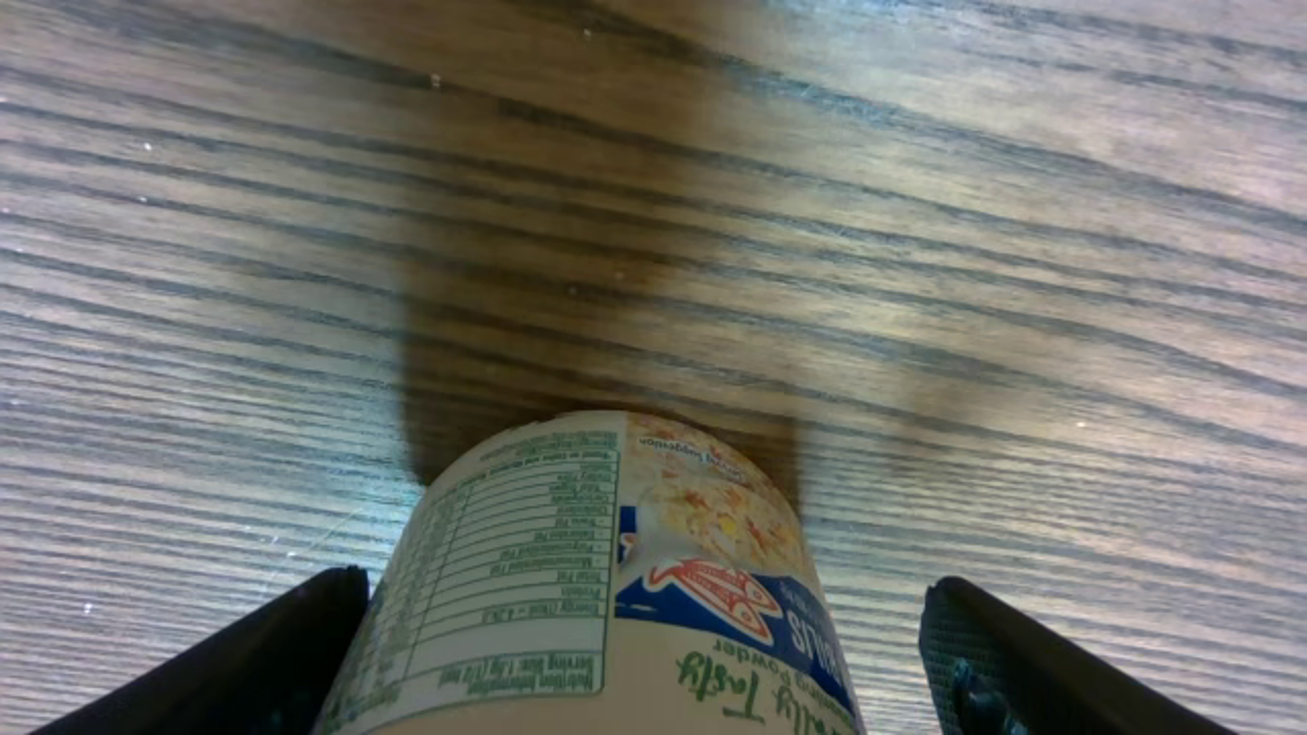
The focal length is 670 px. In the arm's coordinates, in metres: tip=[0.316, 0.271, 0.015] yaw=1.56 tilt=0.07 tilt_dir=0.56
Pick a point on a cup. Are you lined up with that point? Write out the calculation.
Cup: pixel (611, 542)
Spot straight below the gripper: (643, 514)
Gap right in the image ≈ -0.004 m
Gap up in the image ≈ 0.024 m, after correcting for the viewing angle (in raw pixels, the point is below the landing spot)
Image right, in the arm's axes = (cos(yaw), sin(yaw)) = (cos(1.56), sin(1.56)) = (0.011, 1.000)
Image up, in the arm's axes = (-sin(yaw), cos(yaw)) = (-1.000, 0.011)
Move = gap right × image right + gap up × image up = -0.004 × (0.011, 1.000) + 0.024 × (-1.000, 0.011) = (-0.024, -0.004) m
Target = tip + move = (0.316, 0.271) + (-0.024, -0.004) = (0.292, 0.267) m
Distance to move = √((-0.024)² + (-0.004)²) = 0.024 m
Lined up (within 0.02 m)? 0.024 ≥ 0.02, so no
